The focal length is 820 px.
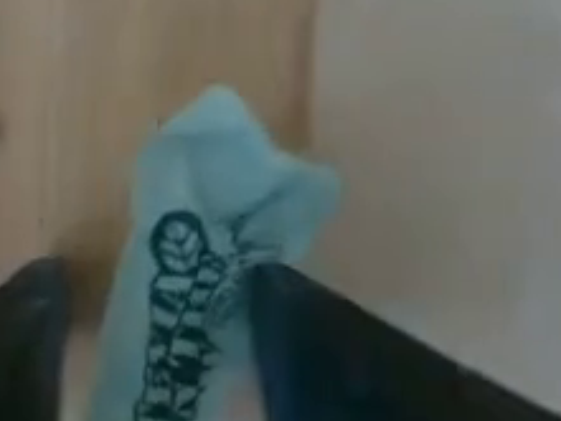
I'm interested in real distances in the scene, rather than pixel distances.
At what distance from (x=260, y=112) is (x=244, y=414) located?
0.130 ft

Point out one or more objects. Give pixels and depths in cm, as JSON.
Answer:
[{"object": "Stevia sachet", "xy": [184, 323], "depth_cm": 9.7}]

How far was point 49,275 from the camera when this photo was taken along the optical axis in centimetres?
9.7

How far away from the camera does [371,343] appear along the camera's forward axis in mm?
85

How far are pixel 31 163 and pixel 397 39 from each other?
4.7cm

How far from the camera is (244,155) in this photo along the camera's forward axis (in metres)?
0.099

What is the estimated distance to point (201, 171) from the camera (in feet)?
0.318

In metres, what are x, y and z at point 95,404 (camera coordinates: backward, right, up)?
(-0.098, -0.022, -0.023)

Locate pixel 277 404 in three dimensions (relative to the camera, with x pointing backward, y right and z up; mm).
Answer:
(-97, -1, -22)

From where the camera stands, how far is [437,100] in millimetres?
108

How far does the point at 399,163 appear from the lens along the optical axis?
109mm

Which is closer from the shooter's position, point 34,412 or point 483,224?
point 34,412

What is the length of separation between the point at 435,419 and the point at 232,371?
1.52 inches

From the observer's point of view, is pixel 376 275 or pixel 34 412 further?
pixel 376 275

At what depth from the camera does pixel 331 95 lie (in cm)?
10.4

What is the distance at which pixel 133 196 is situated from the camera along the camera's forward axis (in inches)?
3.95

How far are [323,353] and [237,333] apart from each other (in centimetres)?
2.3
